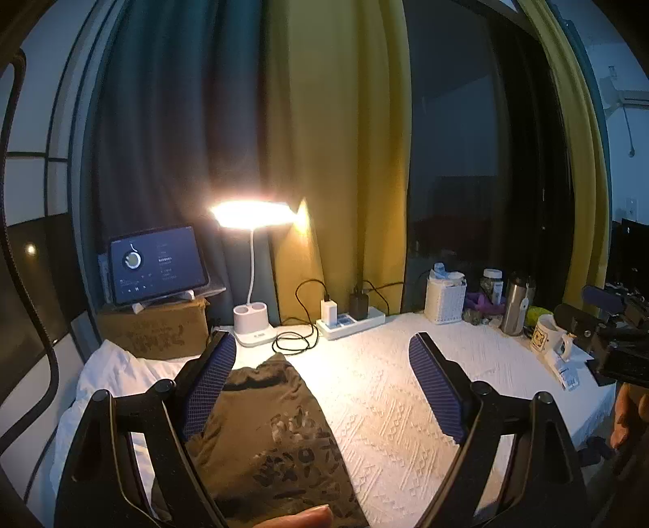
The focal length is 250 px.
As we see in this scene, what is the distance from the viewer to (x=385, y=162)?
1.807 ft

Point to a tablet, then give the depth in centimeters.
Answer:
(156, 264), 47.3 centimeters

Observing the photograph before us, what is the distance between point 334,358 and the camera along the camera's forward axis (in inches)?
20.63

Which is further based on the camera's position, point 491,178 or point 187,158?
point 491,178

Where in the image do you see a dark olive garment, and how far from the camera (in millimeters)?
(276, 427), 307 millimeters

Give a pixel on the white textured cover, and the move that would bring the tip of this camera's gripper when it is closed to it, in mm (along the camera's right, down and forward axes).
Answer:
[406,406], offset (144, 203, 237)

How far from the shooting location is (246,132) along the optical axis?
1.590 ft

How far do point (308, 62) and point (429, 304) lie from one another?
28.42 inches

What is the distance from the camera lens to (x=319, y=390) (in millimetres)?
423

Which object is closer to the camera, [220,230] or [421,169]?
[220,230]

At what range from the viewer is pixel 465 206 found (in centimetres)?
80.7

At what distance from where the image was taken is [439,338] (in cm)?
57.0

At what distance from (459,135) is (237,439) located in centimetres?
105.9

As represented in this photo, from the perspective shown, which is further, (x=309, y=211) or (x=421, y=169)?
(x=421, y=169)

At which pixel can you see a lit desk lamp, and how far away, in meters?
[252, 321], 0.590 meters

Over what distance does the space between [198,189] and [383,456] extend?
25.16 inches

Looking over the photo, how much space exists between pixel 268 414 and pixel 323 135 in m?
0.565

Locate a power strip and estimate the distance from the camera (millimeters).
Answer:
[351, 323], 624 millimeters

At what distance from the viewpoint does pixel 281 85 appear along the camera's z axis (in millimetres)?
450

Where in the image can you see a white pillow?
(110, 378)

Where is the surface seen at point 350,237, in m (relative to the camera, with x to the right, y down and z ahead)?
(0.070, -0.080, 0.634)

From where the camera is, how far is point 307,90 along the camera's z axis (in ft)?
1.511

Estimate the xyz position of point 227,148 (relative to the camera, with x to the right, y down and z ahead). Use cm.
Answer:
(-21.9, -27.5, 49.4)
